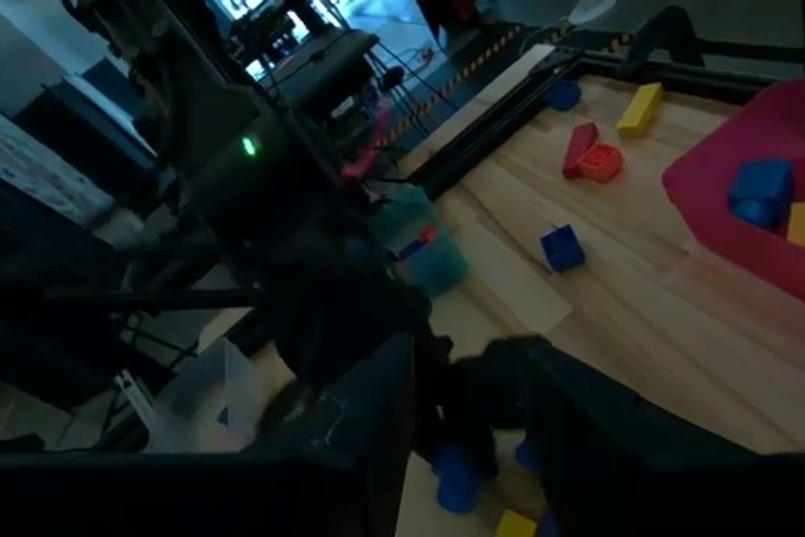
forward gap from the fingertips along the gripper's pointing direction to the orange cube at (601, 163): 0.400 m
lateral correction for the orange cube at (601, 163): right
